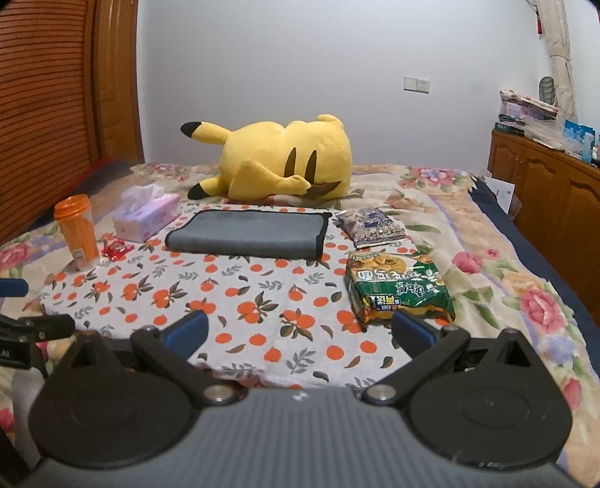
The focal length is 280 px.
Tell me which of point x=87, y=336 and point x=273, y=80 sits nearer to the lens.

Point x=87, y=336.

Which of point x=221, y=17 or point x=78, y=324 is the shorter distance from the camera?

Point x=78, y=324.

How far from the camera would you say point x=158, y=92 is?

164.9 centimetres.

How far is point x=411, y=229 to point x=87, y=336?

65.0 centimetres.

